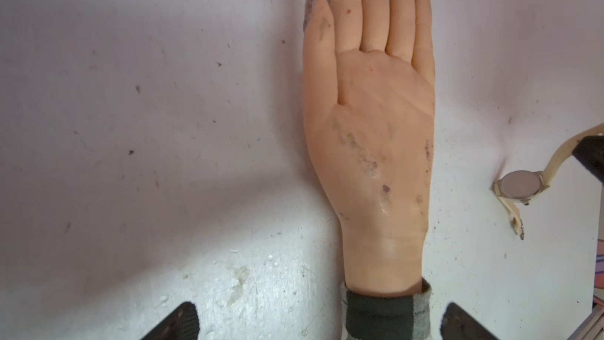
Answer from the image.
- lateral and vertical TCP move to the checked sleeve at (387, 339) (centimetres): right 4 / down 5
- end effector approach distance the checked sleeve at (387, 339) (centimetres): 2
